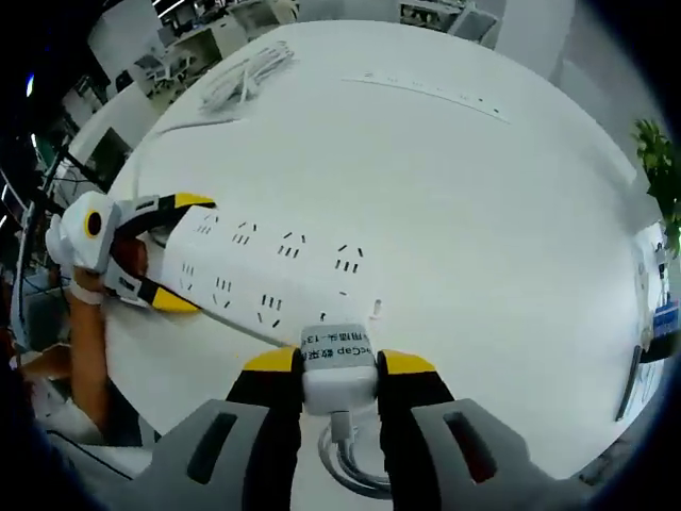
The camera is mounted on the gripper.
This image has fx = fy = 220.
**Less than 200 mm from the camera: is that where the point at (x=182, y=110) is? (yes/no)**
No.

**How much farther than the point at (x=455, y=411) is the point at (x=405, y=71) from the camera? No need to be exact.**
About 245 mm.

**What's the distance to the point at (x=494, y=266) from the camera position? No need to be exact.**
About 180 mm.

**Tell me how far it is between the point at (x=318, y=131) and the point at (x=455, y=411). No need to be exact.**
About 286 mm.

